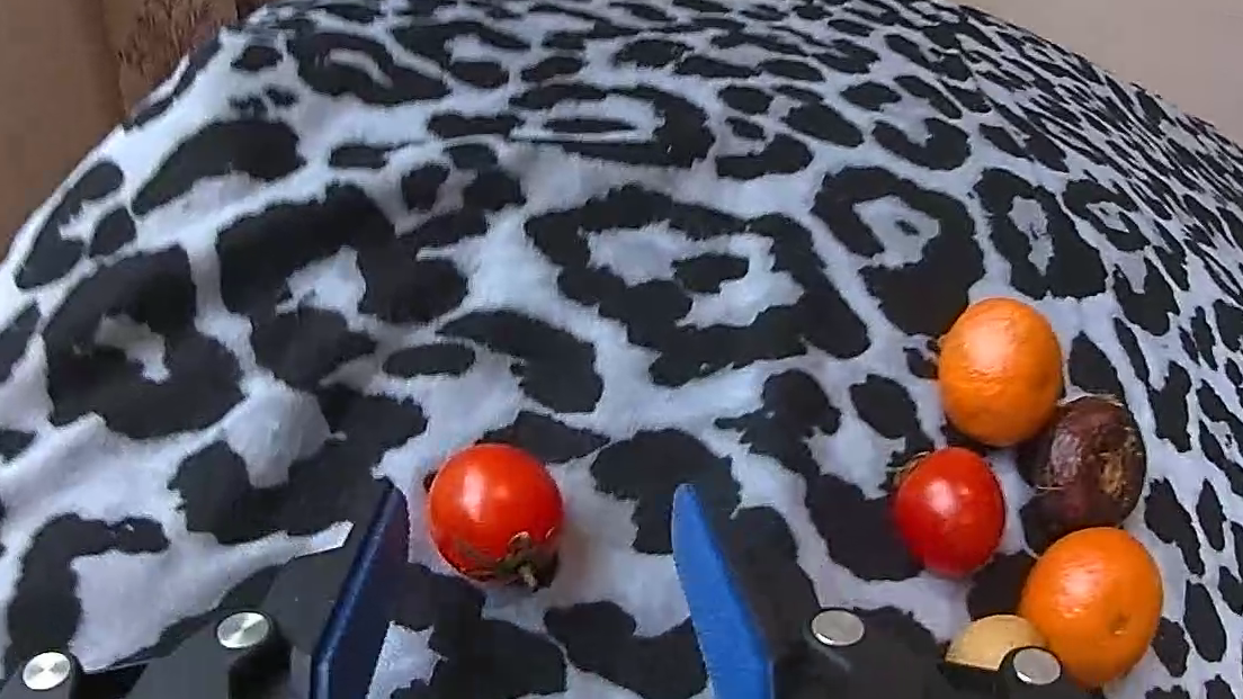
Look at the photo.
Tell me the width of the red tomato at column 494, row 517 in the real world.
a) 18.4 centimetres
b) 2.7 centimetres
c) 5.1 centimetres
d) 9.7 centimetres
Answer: b
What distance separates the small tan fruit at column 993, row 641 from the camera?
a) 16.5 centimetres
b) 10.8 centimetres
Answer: b
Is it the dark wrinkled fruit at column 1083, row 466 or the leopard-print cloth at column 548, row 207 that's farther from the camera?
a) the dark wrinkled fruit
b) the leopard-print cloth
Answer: b
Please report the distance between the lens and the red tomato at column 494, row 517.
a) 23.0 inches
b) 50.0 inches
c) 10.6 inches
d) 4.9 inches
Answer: d
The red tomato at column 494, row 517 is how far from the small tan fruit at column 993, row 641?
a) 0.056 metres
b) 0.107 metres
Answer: b
